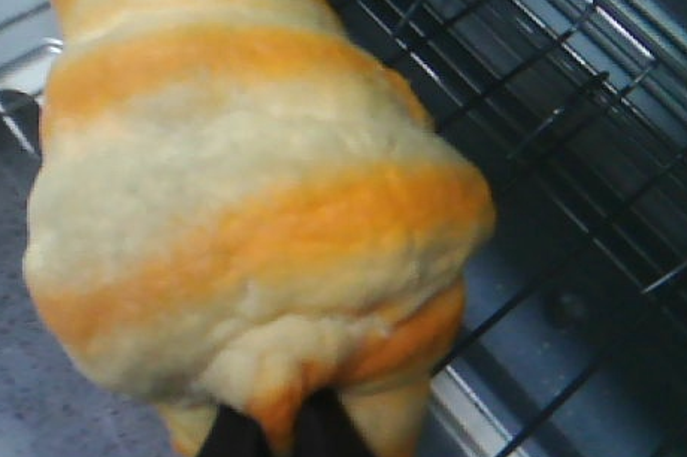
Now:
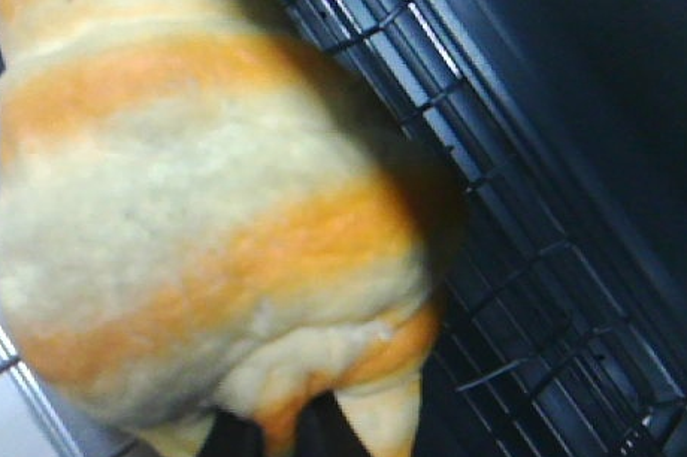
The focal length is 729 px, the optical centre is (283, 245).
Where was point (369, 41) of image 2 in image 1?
out of view
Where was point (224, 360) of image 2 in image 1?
moved
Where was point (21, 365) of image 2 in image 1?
hidden
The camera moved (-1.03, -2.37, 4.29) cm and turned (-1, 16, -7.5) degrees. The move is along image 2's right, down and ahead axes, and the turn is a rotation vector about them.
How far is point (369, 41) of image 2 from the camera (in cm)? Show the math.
Same point in image 1: out of view, so can't triangulate
Estimated depth ~ 25.2 cm
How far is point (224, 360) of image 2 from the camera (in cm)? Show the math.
Same point in image 1: it moved, so can't triangulate
Estimated depth ~ 9.9 cm
